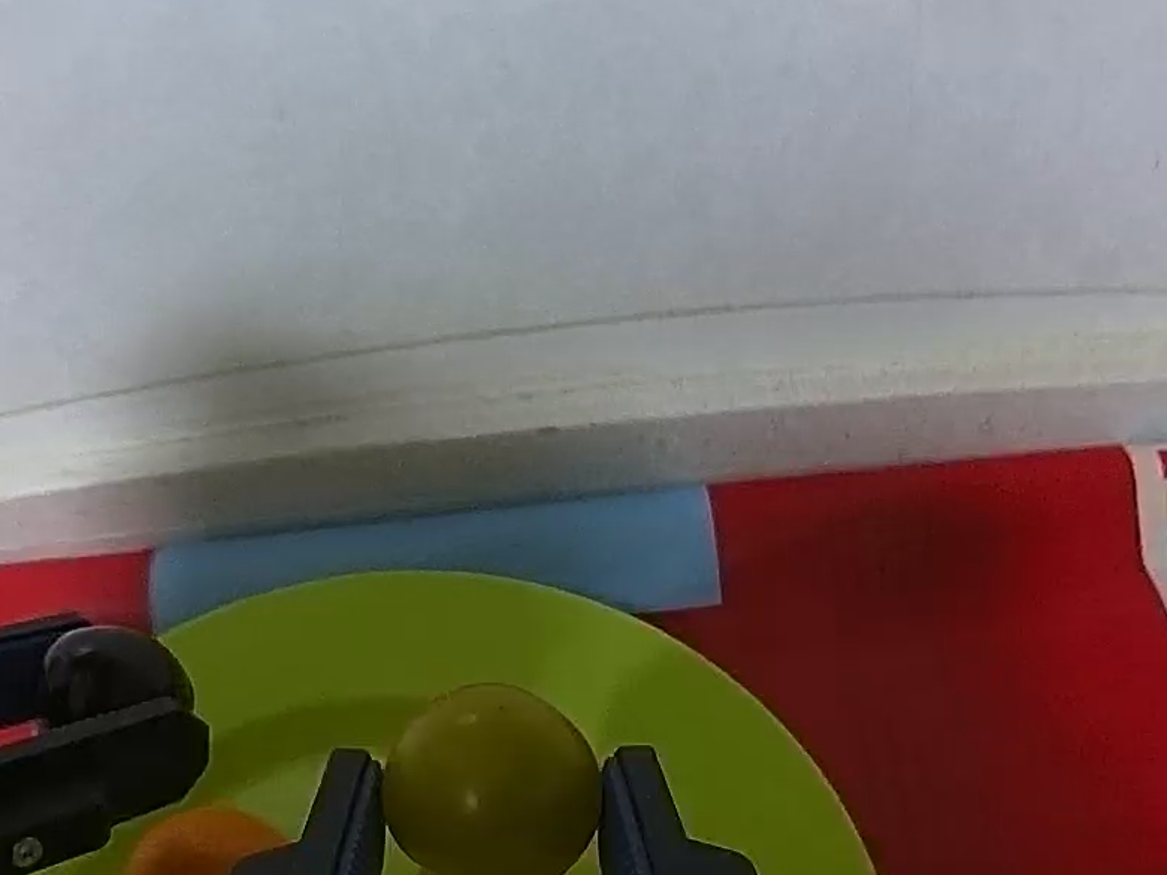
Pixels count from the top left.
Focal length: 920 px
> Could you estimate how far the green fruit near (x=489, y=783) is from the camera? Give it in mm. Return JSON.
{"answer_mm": 108}
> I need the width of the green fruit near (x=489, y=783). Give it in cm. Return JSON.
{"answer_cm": 2.7}
